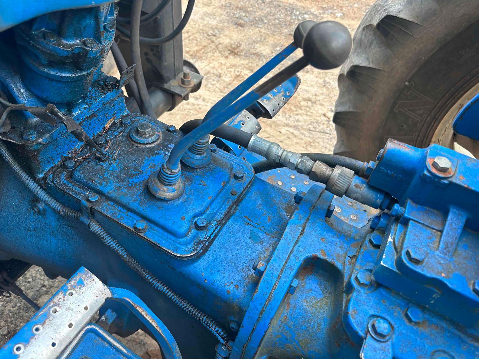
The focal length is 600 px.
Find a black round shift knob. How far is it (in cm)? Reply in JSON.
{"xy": [326, 45], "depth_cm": 63.6}
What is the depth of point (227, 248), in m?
0.824
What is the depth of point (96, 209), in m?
0.828
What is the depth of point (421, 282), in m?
0.711
